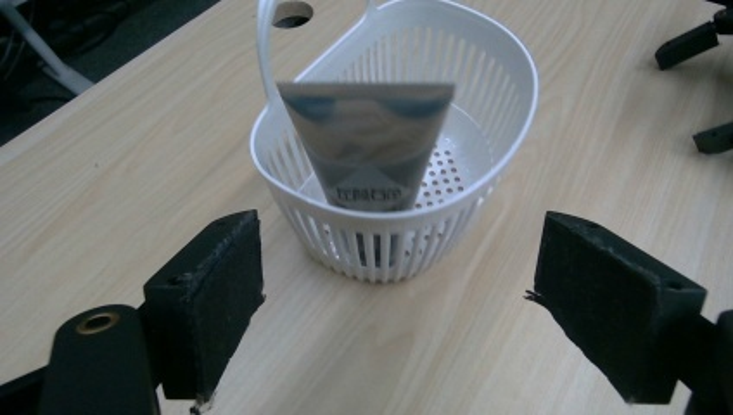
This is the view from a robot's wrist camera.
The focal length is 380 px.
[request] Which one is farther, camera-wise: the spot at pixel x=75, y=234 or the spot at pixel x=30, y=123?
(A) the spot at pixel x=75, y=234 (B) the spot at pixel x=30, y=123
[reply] B
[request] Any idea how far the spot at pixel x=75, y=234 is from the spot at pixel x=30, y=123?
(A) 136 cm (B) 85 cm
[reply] A
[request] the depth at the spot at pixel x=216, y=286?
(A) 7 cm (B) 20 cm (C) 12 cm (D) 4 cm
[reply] A
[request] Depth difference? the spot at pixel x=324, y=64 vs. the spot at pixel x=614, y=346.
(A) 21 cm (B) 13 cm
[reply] B
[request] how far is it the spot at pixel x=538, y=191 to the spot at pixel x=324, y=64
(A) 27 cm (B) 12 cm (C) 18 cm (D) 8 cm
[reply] C
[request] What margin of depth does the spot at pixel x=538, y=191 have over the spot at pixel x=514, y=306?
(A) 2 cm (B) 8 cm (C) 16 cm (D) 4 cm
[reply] D
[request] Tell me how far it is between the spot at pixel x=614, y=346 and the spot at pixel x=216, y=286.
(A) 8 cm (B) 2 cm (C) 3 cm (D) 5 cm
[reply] A
